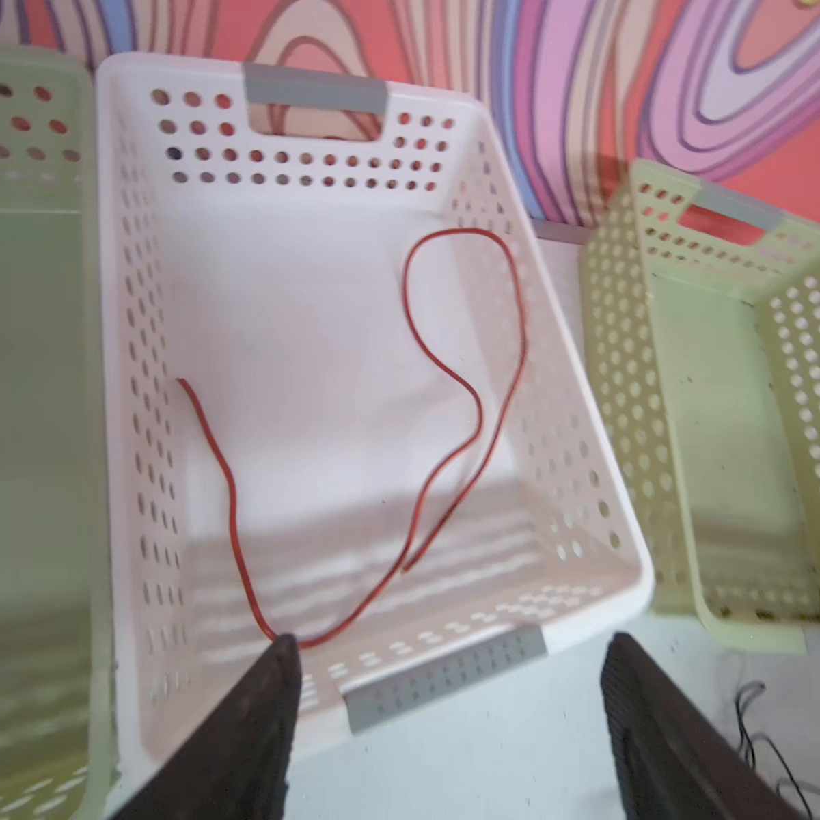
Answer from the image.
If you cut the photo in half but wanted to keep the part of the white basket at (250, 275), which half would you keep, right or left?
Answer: left
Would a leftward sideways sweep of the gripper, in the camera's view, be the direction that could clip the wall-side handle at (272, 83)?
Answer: yes
